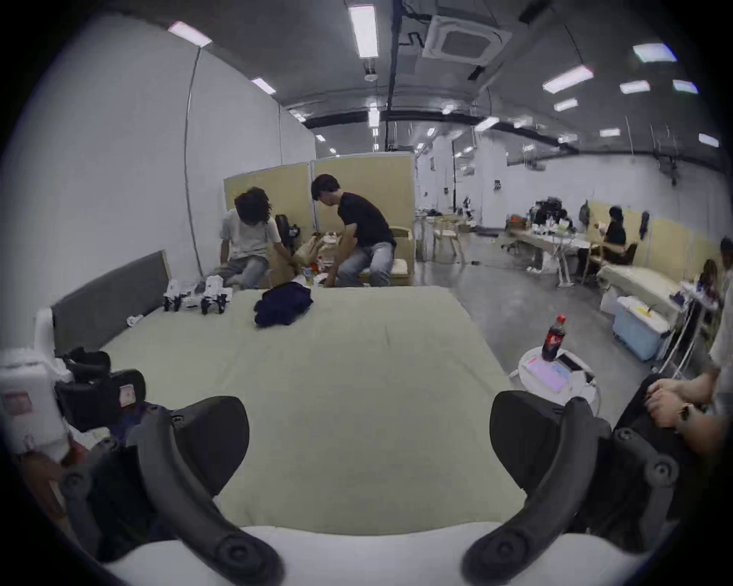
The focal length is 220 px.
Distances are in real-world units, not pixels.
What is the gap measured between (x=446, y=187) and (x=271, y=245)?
6.696 metres

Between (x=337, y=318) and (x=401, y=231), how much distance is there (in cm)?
120.6

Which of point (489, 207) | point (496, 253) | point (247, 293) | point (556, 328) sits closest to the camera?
point (556, 328)

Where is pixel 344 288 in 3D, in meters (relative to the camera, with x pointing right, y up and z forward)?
(-0.122, 0.024, 1.199)

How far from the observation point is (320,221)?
6.784ft

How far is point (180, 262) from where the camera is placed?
1408mm

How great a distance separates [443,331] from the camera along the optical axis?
76.7 cm

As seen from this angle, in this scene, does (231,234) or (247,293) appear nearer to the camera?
(247,293)

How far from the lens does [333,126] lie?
545.7 cm

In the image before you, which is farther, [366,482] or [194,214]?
[194,214]

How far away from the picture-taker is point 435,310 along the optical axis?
3.018ft

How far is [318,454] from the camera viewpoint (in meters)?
0.358

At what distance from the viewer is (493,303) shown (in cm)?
195.2

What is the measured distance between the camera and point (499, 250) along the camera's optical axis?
13.391 feet

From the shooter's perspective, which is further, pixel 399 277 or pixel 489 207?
pixel 489 207

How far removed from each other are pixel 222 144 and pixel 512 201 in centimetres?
834.6

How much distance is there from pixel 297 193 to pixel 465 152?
677.7 centimetres

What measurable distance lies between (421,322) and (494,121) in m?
6.848

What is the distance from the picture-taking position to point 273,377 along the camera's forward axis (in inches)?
22.49

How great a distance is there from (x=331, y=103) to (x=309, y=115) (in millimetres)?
821

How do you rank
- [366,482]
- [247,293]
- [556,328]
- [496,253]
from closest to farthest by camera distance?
[366,482]
[556,328]
[247,293]
[496,253]

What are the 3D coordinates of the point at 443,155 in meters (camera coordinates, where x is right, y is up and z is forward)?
(2.567, 4.590, 6.004)

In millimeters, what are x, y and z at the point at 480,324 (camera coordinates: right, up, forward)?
(949, -259, 1637)
